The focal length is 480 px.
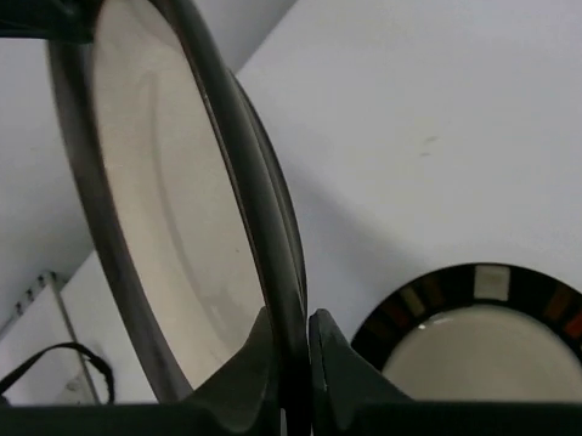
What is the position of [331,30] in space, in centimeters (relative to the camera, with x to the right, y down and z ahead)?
(5.3, -24.4, 63.7)

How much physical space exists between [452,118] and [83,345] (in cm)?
54.8

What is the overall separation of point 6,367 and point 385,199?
0.630 metres

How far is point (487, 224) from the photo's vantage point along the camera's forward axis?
403mm

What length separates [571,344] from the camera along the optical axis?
0.316m

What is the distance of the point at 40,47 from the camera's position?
2.128 ft

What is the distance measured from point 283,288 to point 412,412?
0.066m

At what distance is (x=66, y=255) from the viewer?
810 millimetres

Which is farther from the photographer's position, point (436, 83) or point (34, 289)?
point (34, 289)

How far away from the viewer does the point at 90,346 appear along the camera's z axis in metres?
0.638

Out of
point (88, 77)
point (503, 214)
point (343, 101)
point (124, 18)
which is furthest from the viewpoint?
point (343, 101)

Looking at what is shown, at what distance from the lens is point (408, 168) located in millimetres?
474

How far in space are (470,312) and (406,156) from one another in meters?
0.180

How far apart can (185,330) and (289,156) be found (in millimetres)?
380

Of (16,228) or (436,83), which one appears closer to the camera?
(436,83)

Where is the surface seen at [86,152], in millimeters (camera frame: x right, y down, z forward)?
(-102, -32, 243)

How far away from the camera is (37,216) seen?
752 millimetres

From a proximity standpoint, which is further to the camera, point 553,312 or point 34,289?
point 34,289

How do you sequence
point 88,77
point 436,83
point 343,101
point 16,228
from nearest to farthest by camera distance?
point 88,77 → point 436,83 → point 343,101 → point 16,228

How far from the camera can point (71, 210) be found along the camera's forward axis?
2.548 feet

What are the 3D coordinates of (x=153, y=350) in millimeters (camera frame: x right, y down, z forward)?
(-71, 69, 246)

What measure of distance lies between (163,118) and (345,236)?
0.316 m

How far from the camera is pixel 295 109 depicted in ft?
1.998
